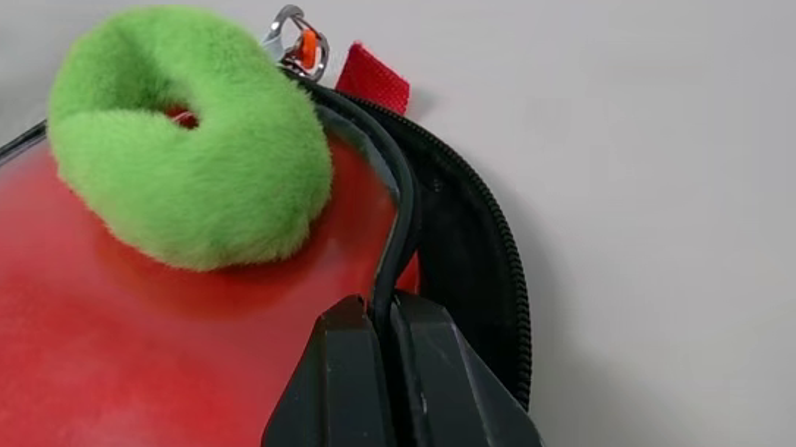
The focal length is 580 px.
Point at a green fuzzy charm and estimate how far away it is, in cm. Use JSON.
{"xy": [188, 137], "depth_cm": 11.5}
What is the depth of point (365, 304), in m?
0.10
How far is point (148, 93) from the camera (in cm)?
12.0
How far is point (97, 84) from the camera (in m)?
0.12
